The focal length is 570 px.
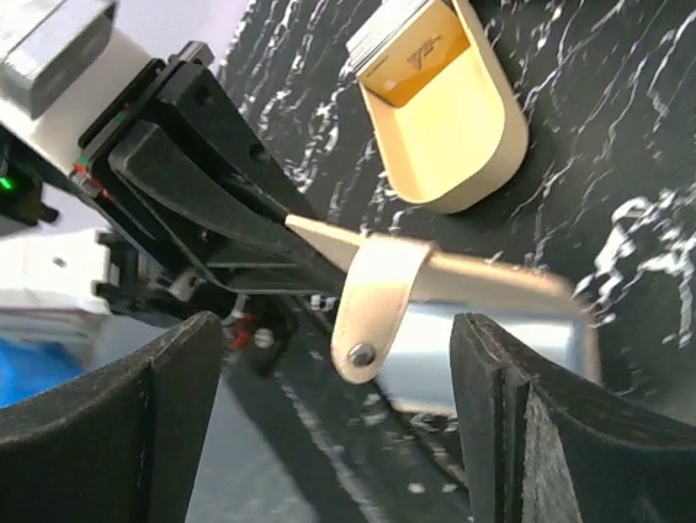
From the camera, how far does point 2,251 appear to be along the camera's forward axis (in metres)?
0.473

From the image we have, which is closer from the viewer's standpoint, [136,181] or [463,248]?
[136,181]

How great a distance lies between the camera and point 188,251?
0.261 m

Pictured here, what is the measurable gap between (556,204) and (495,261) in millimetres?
57

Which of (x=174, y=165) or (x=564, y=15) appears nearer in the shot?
(x=174, y=165)

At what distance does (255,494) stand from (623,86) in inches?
17.98

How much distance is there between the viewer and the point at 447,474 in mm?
398

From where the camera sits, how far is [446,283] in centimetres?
18.8

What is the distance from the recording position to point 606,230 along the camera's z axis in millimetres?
349

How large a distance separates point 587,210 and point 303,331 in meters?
0.277

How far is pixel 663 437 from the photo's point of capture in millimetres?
62

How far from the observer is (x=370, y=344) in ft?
0.590

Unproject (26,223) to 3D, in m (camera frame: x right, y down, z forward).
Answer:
(-0.173, -0.020, 0.313)

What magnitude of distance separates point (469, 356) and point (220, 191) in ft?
0.478

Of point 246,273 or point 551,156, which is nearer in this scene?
point 246,273

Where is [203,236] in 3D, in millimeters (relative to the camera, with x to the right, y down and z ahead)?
(-65, -11, 259)

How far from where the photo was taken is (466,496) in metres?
0.385

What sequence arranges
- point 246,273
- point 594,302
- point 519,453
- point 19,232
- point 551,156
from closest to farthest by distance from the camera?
point 519,453 → point 246,273 → point 19,232 → point 594,302 → point 551,156

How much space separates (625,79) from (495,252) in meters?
0.140

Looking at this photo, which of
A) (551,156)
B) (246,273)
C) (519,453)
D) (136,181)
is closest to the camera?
(519,453)

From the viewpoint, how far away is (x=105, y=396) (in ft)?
0.284

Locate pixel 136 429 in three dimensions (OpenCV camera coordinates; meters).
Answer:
(-0.033, 0.026, 0.090)

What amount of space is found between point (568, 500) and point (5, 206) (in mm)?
317
